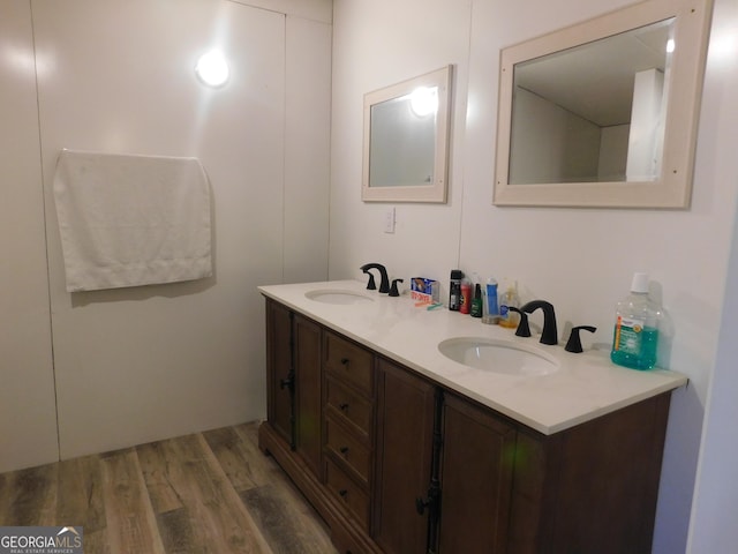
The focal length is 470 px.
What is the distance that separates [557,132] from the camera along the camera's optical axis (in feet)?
4.94

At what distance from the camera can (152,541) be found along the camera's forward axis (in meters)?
1.72

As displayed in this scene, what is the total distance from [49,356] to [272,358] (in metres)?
1.01

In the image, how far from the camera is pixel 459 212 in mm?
1877

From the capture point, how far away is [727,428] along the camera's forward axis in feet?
1.89

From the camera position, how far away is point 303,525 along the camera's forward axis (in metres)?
1.84

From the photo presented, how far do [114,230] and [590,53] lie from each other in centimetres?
205

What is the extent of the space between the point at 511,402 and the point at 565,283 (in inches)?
24.3

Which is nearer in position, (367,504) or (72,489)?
(367,504)

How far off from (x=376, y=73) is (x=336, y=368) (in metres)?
1.48

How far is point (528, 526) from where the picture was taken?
995mm

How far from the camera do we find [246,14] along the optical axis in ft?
7.88

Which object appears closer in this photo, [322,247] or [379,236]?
[379,236]

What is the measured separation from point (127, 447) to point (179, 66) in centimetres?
191

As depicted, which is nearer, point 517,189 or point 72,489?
point 517,189

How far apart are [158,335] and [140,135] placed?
982mm

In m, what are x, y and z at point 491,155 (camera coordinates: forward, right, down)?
(1.71, 0.45, -0.44)

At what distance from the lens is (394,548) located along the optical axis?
1447mm

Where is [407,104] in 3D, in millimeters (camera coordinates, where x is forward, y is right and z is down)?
(2133, 175, -781)

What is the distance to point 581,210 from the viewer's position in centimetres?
142

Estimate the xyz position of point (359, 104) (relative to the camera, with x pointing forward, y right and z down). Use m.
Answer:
(2.48, -0.05, -0.91)

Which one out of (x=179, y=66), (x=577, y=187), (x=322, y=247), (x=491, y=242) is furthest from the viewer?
(x=322, y=247)

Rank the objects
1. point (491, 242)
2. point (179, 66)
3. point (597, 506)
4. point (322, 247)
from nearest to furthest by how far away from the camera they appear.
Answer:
point (597, 506)
point (491, 242)
point (179, 66)
point (322, 247)
